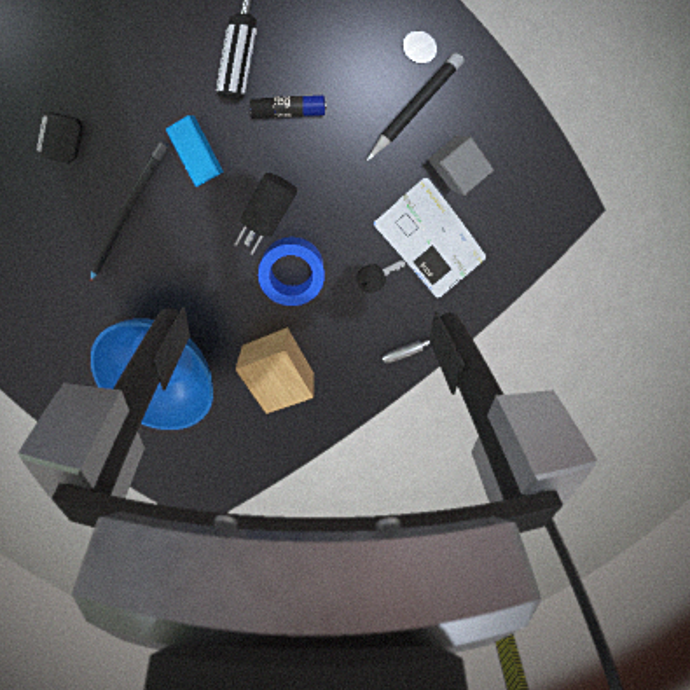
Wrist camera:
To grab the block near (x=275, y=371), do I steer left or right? Left, judging by the image.
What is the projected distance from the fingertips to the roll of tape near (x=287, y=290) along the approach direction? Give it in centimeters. The roll of tape near (x=287, y=290) is 12.3 cm ahead.
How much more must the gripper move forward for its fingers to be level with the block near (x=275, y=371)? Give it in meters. Still 0.094 m.
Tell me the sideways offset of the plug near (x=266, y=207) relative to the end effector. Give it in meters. Close to 0.028 m to the left.
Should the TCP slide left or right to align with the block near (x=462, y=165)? Right, judging by the image.
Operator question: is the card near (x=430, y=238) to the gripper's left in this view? no
